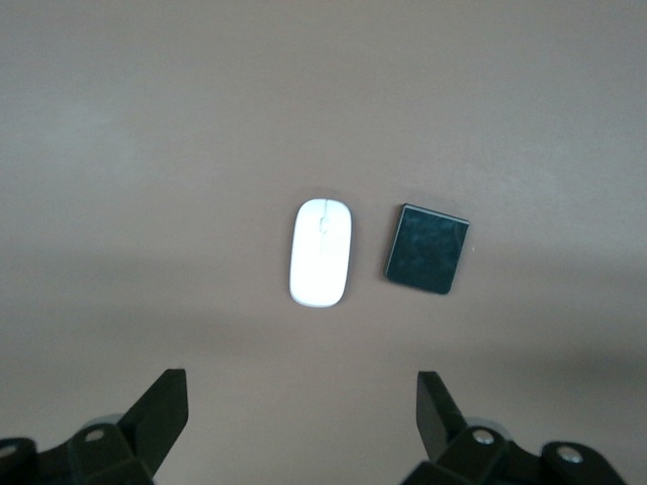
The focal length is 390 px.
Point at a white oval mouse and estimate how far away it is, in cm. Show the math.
Pixel: (321, 226)
Endpoints: (315, 306), (326, 199)
Size in the image = √((326 - 315)² + (306 - 199)²) = 108 px
Actual size ≈ 11.0 cm
Depth = focal length × actual size / size in the image = 390 × 11.0 / 108 = 39.7 cm
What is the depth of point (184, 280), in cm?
41.7
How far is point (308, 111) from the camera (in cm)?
40.6
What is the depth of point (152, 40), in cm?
39.9
